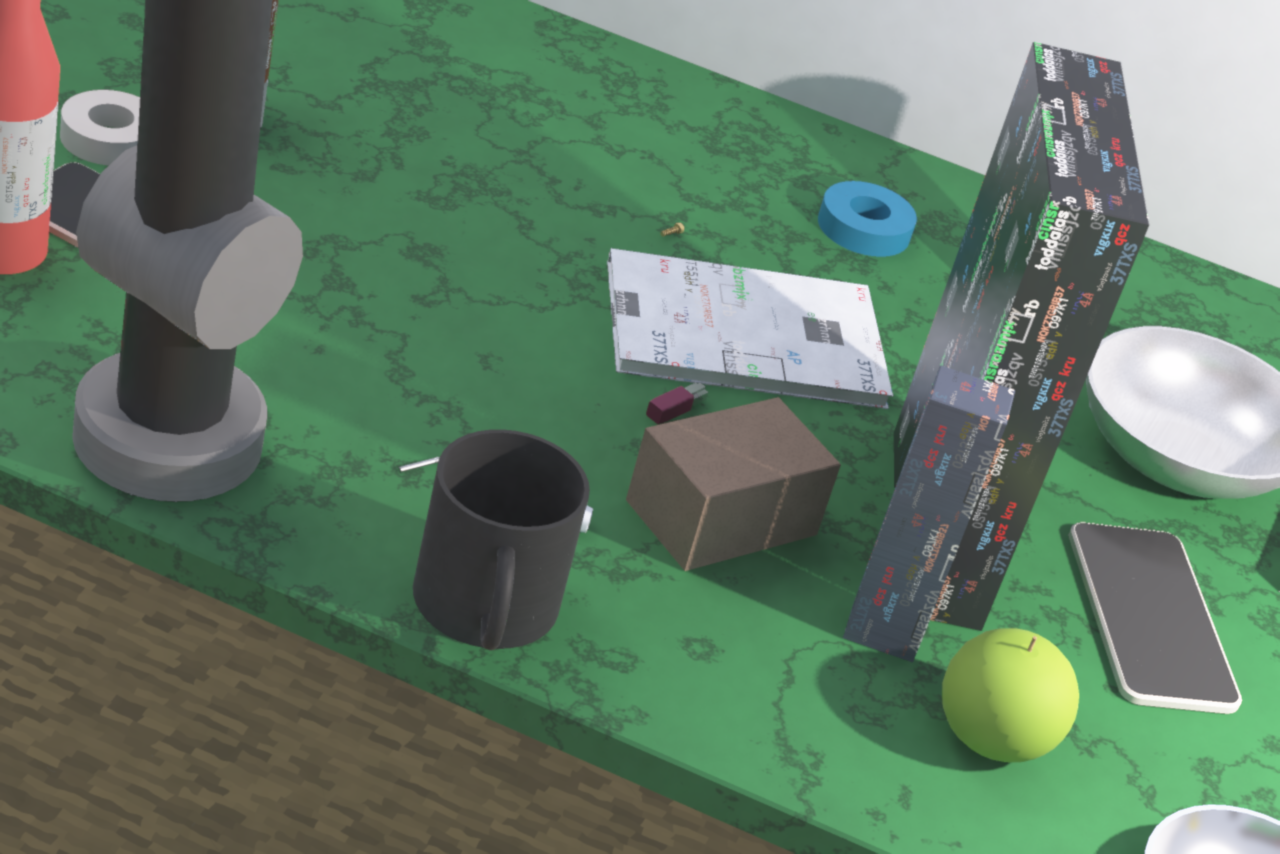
> What distance separates the box @ (929, 512) from the camera?
A) 2 feet
B) 4 feet
C) 3 feet
B) 4 feet
> Okay, how far behind the spot at (1134, 620) does the spot at (1140, 279) sit? No need to be exact.
1 foot
> Tell me the distance from the camera to the spot at (910, 688).
A) 5 feet
B) 16 feet
C) 29 feet
D) 8 feet
A) 5 feet
> depth from camera for the phone @ (1153, 619)
A) 9 feet
B) 5 feet
C) 17 feet
B) 5 feet
> how far away is the spot at (1113, 392) from the camera in this shot
A) 9 feet
B) 5 feet
C) 16 feet
B) 5 feet
> How far from the camera would you say the plug @ (675, 402) is? No need to be exact.
5 feet
> how far away is the spot at (701, 593) from the camera in this shot
A) 5 feet
B) 3 feet
C) 2 feet
D) 7 feet
A) 5 feet
> From the camera, how far is the spot at (1054, 562)?
A) 8 feet
B) 12 feet
C) 5 feet
C) 5 feet
